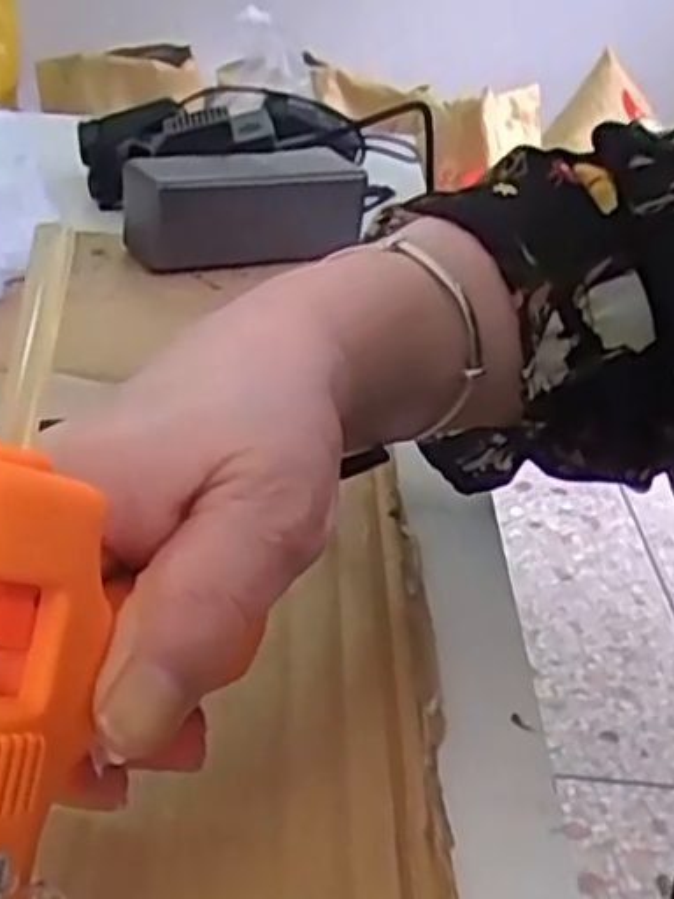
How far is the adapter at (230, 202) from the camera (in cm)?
58.3
